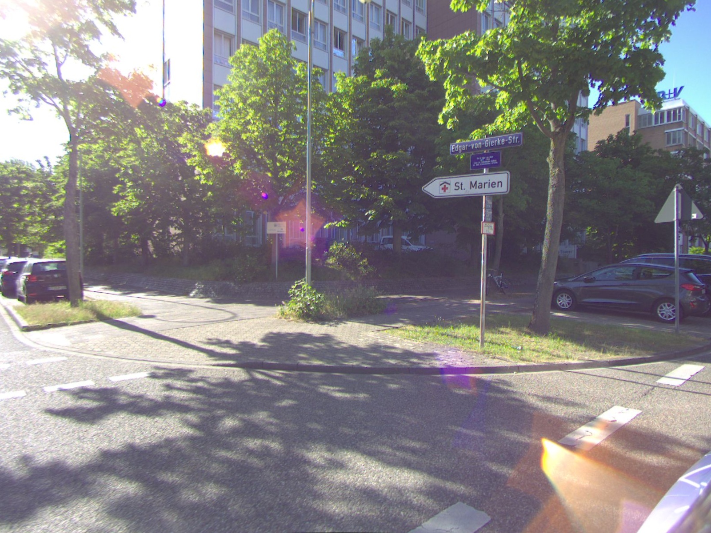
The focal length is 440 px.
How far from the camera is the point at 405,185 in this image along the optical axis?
18.1 metres

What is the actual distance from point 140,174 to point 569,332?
821 inches

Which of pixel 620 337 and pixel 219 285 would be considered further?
pixel 219 285

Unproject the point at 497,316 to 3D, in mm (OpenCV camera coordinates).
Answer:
(3345, 1127, 10493)

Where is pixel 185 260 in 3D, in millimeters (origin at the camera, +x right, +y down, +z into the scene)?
(-8001, -276, 20487)

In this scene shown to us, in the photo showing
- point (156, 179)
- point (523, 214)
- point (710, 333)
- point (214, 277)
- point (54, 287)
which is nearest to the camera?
point (710, 333)

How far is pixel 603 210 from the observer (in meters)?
23.1

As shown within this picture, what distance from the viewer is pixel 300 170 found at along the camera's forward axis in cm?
1574

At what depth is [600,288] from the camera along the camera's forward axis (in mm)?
12616

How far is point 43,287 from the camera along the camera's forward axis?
13.8 m

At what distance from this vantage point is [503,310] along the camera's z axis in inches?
469

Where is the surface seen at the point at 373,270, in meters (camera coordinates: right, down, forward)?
(0.70, 0.15, 17.38)

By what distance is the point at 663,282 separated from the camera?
38.1 feet

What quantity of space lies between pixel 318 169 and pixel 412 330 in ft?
24.9

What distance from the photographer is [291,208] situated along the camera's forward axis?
1465cm

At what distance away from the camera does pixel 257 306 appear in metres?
12.4

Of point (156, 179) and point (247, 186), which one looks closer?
point (247, 186)

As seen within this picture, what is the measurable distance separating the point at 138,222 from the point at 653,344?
23067 mm

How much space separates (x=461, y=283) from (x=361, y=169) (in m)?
7.39

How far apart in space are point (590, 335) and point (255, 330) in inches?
253

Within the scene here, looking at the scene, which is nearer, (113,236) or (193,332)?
(193,332)

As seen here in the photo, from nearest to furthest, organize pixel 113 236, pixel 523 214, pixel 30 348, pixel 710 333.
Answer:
pixel 30 348, pixel 710 333, pixel 523 214, pixel 113 236

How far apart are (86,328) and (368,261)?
12158 mm
